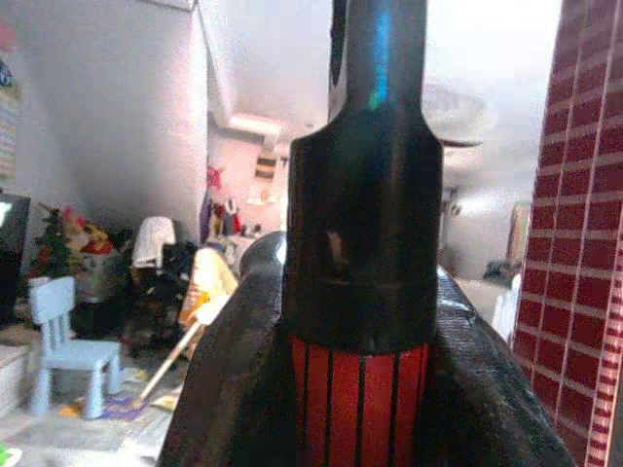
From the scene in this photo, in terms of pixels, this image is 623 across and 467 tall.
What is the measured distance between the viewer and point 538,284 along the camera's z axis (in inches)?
23.16

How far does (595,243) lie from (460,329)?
54.6cm

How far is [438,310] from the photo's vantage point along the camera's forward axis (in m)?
0.06

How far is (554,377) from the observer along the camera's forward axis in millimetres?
529

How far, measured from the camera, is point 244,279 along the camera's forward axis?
75mm

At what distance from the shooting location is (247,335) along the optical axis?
6.1 centimetres

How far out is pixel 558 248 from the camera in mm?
561

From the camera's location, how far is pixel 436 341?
61 mm

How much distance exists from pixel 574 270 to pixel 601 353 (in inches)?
4.31

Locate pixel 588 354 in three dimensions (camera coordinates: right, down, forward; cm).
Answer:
(33.7, 15.4, 48.1)

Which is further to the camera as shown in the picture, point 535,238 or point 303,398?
point 535,238

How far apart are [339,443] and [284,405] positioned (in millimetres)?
10

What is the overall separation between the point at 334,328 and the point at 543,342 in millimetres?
617

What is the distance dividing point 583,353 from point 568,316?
52 mm

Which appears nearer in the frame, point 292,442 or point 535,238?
point 292,442

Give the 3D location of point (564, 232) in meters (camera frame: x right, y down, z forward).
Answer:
(0.354, 0.003, 0.555)

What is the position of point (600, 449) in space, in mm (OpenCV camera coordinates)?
(337, 259, 462)

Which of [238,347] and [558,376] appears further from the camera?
[558,376]

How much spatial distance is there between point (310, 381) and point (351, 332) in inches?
0.42

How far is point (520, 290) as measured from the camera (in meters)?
0.63

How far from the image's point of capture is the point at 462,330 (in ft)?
0.20
